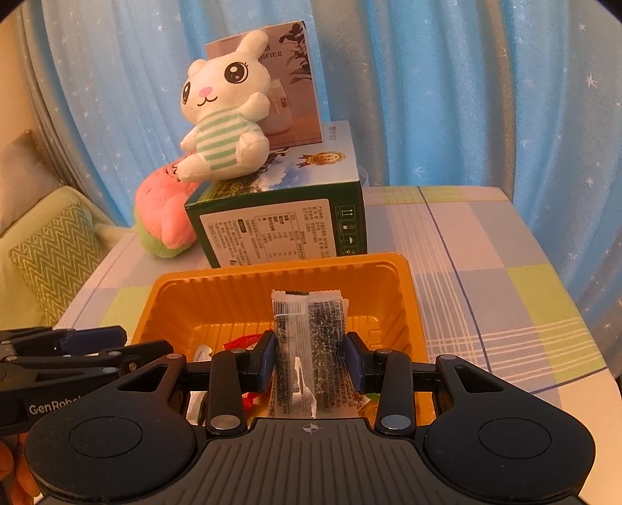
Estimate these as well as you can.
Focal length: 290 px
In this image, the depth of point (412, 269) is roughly 35.2 centimeters.
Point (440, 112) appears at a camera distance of 49.1 centimeters.
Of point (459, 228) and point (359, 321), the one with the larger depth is point (459, 228).
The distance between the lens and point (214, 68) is 25.8 centimeters.
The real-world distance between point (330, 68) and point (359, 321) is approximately 41.3 centimeters.
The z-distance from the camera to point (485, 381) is 6.9 centimeters.
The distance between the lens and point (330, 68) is 40.9 centimeters.
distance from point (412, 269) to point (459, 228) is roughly 12.1 centimeters
